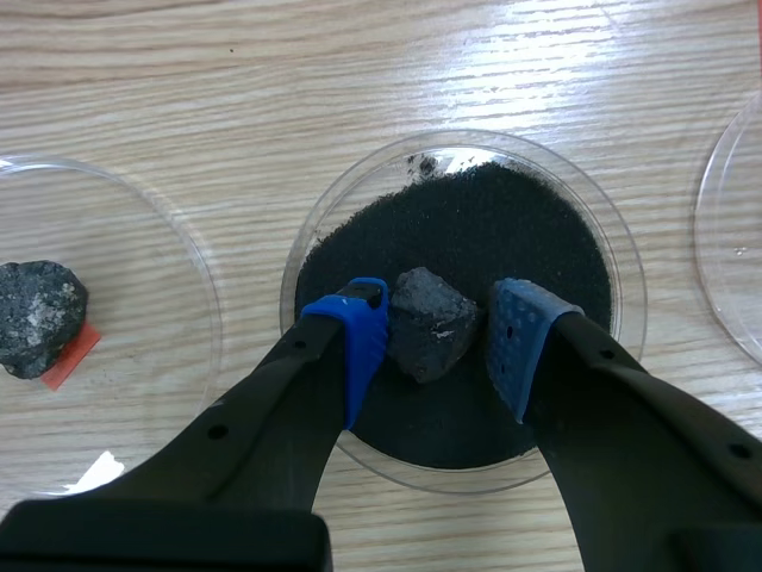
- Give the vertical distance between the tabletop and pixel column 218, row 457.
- 6.5 centimetres.
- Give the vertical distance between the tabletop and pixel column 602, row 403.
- 4.3 centimetres.
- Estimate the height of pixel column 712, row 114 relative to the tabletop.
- 0.0 centimetres.
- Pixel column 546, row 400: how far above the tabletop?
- 2.1 centimetres.
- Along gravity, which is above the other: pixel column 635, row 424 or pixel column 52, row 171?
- Pixel column 635, row 424.
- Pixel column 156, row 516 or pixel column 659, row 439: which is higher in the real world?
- Pixel column 156, row 516.
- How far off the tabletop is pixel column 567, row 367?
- 3.1 centimetres.
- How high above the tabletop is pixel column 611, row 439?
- 4.6 centimetres.
